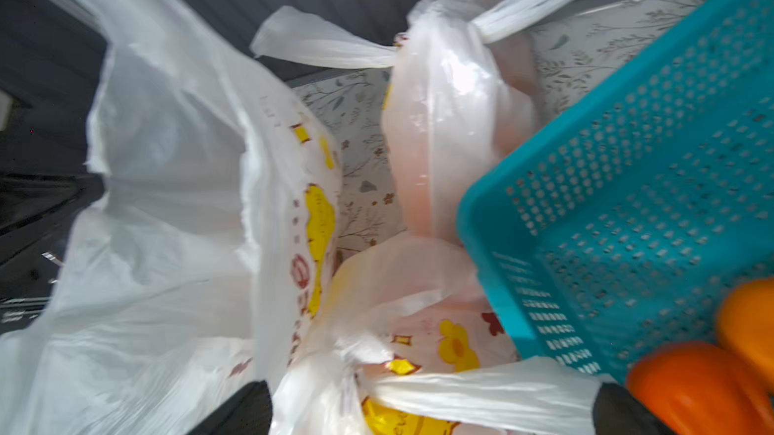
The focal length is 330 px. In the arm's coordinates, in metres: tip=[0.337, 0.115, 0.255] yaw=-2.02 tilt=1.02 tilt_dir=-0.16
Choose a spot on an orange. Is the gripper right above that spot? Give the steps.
Orange: pixel (703, 392)
Spot straight below the gripper: (503, 403)
Gap right in the picture ≈ 0.095 m
Gap up in the picture ≈ 0.006 m
Picture right, in the arm's axes = (cos(yaw), sin(yaw)) = (cos(-2.02), sin(-2.02)) = (-0.434, -0.901)
Picture up, in the arm's axes = (-sin(yaw), cos(yaw)) = (0.901, -0.434)
Move = gap right × picture right + gap up × picture up = 0.095 × (-0.434, -0.901) + 0.006 × (0.901, -0.434) = (-0.036, -0.088) m
New position = tip + move = (0.337, 0.115) + (-0.036, -0.088) = (0.301, 0.027) m
Distance to move = √((-0.036)² + (-0.088)²) = 0.095 m
Lined up (within 0.02 m)? 0.095 ≥ 0.02, so no
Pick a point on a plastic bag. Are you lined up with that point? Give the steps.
Plastic bag: pixel (458, 115)
Spot straight below the gripper: (503, 403)
Gap right in the picture ≈ -0.029 m
Gap up in the picture ≈ 0.198 m
Picture right, in the arm's axes = (cos(yaw), sin(yaw)) = (cos(-2.02), sin(-2.02)) = (-0.434, -0.901)
Picture up, in the arm's axes = (-sin(yaw), cos(yaw)) = (0.901, -0.434)
Move = gap right × picture right + gap up × picture up = -0.029 × (-0.434, -0.901) + 0.198 × (0.901, -0.434) = (0.191, -0.060) m
New position = tip + move = (0.337, 0.115) + (0.191, -0.060) = (0.528, 0.055) m
Distance to move = √(0.191² + (-0.060)²) = 0.200 m
Lined up (within 0.02 m)? 0.200 ≥ 0.02, so no
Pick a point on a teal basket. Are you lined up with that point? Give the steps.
Teal basket: pixel (693, 186)
Spot straight below the gripper: (503, 403)
Gap right in the picture ≈ 0.146 m
Gap up in the picture ≈ 0.162 m
Picture right, in the arm's axes = (cos(yaw), sin(yaw)) = (cos(-2.02), sin(-2.02)) = (-0.434, -0.901)
Picture up, in the arm's axes = (-sin(yaw), cos(yaw)) = (0.901, -0.434)
Move = gap right × picture right + gap up × picture up = 0.146 × (-0.434, -0.901) + 0.162 × (0.901, -0.434) = (0.083, -0.202) m
New position = tip + move = (0.337, 0.115) + (0.083, -0.202) = (0.420, -0.087) m
Distance to move = √(0.083² + (-0.202)²) = 0.218 m
Lined up (within 0.02 m)? 0.218 ≥ 0.02, so no
